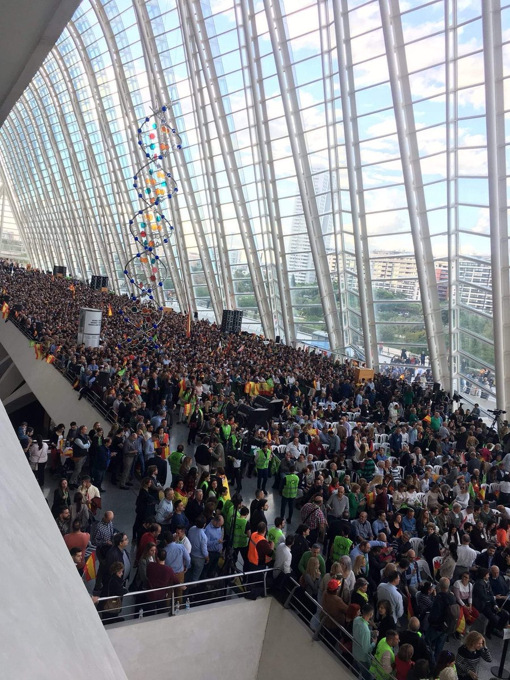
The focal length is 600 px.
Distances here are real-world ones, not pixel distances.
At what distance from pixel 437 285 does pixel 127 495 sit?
14262mm

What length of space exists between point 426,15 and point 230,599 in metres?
16.9

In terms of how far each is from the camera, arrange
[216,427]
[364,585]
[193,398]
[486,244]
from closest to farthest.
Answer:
1. [364,585]
2. [216,427]
3. [193,398]
4. [486,244]

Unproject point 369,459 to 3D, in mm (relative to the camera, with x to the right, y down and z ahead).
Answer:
(2247, 2346, 11727)

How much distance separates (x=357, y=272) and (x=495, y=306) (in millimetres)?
5745

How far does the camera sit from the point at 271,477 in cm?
1271

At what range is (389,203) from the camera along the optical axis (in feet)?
69.7

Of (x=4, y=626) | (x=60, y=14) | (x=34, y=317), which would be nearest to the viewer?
(x=4, y=626)

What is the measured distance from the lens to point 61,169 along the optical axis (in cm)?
5369

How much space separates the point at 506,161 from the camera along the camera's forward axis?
16.7 m

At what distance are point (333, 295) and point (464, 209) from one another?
768 centimetres

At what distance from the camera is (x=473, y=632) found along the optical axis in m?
6.24

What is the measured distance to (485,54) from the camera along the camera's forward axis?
1521 cm

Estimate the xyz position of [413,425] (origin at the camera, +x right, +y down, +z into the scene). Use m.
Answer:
(4.10, 2.21, 15.44)

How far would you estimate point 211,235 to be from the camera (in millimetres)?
33094

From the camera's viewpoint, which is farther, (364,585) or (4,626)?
(364,585)

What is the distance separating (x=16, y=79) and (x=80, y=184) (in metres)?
48.0

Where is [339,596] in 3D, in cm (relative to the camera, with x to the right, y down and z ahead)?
(99, 302, 704)

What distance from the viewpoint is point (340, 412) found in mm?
16344

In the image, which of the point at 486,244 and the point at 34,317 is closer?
the point at 486,244

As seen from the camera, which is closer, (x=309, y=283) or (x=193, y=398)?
(x=193, y=398)

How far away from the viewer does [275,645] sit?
25.8 feet

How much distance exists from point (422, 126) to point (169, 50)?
1535 cm
